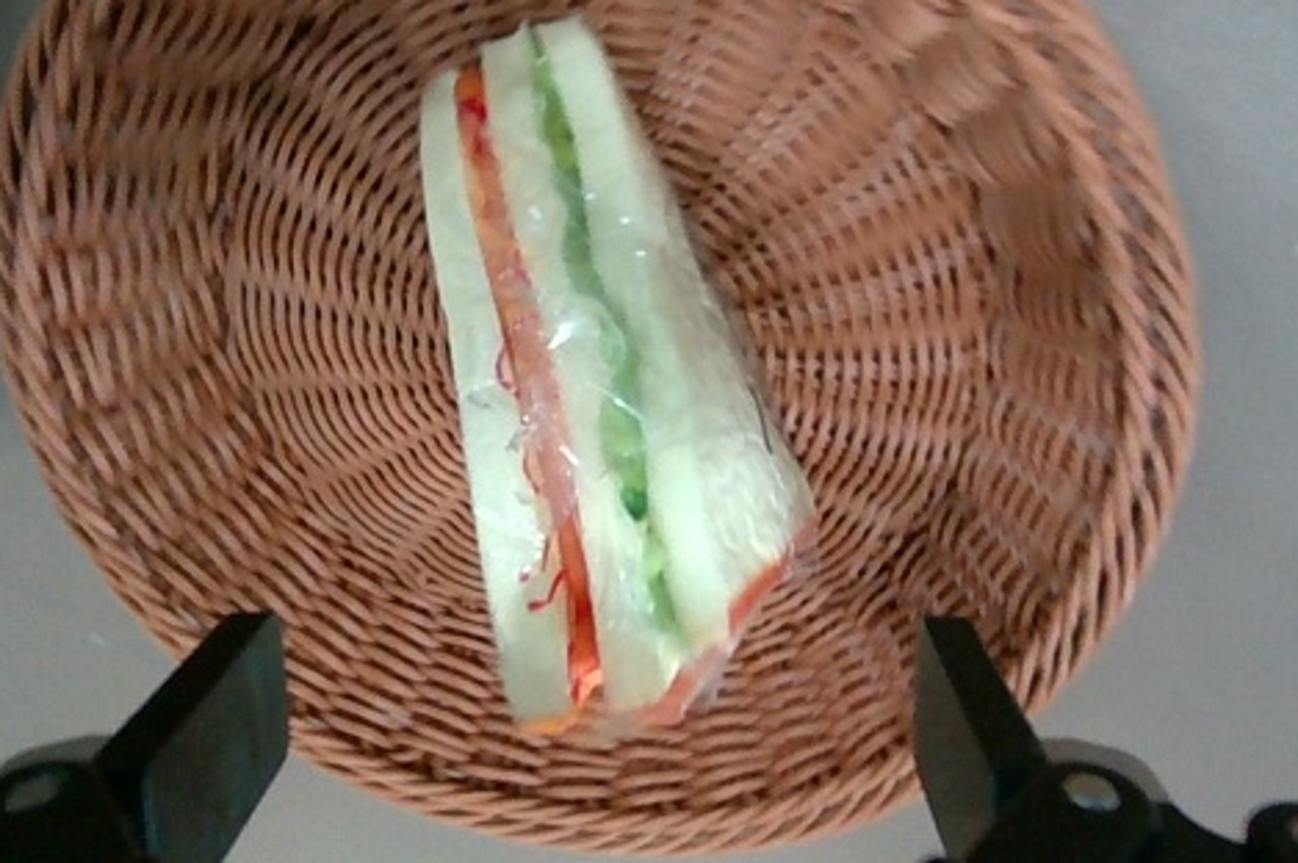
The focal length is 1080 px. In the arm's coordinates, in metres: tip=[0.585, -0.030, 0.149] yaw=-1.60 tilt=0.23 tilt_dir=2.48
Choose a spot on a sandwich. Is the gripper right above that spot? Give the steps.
Sandwich: pixel (593, 416)
Spot straight below the gripper: (647, 505)
Offset right in the image ≈ -0.012 m
Offset up in the image ≈ 0.012 m
Image right, in the arm's axes = (cos(yaw), sin(yaw)) = (cos(-1.60), sin(-1.60)) = (-0.029, -1.000)
Image up, in the arm's axes = (-sin(yaw), cos(yaw)) = (1.000, -0.029)
Move = offset right × image right + offset up × image up = -0.012 × (-0.029, -1.000) + 0.012 × (1.000, -0.029) = (0.012, 0.012) m
New position = tip + move = (0.585, -0.030) + (0.012, 0.012) = (0.597, -0.018) m
Distance to move = √(0.012² + 0.012²) = 0.017 m
Lined up (within 0.02 m)? 0.017 < 0.02, so yes
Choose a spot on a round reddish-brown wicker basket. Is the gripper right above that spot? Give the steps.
Round reddish-brown wicker basket: pixel (958, 103)
Spot straight below the gripper: (647, 505)
Offset right in the image ≈ 0.060 m
Offset up in the image ≈ 0.059 m
Image right, in the arm's axes = (cos(yaw), sin(yaw)) = (cos(-1.60), sin(-1.60)) = (-0.029, -1.000)
Image up, in the arm's axes = (-sin(yaw), cos(yaw)) = (1.000, -0.029)
Move = offset right × image right + offset up × image up = 0.060 × (-0.029, -1.000) + 0.059 × (1.000, -0.029) = (0.057, -0.062) m
New position = tip + move = (0.585, -0.030) + (0.057, -0.062) = (0.642, -0.092) m
Distance to move = √(0.057² + (-0.062)²) = 0.084 m
Lined up (within 0.02 m)? 0.084 ≥ 0.02, so no
